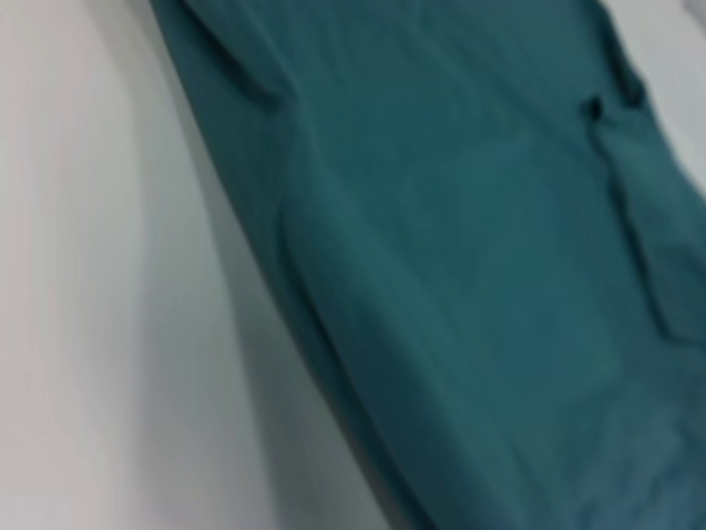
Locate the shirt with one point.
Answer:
(463, 275)

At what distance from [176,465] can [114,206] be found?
0.086 metres

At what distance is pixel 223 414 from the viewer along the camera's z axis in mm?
211

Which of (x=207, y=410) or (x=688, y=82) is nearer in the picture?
(x=207, y=410)

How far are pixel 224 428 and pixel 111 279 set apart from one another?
58mm

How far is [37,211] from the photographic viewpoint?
20.7 centimetres

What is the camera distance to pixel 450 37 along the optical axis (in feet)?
1.347

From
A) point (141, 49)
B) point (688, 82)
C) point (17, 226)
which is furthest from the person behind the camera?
point (688, 82)

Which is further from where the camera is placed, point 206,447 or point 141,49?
point 141,49

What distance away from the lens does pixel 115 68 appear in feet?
0.821

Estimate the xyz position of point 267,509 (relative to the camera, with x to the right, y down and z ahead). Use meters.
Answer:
(-0.026, 0.074, 0.205)

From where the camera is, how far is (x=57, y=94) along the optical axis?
230 mm

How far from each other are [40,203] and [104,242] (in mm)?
22

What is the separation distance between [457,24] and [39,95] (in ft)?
0.900

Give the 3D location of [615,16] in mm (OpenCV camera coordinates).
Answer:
(244, -232, 639)

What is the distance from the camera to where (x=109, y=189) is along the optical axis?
8.84 inches

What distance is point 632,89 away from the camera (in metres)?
0.527

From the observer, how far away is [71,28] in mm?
247
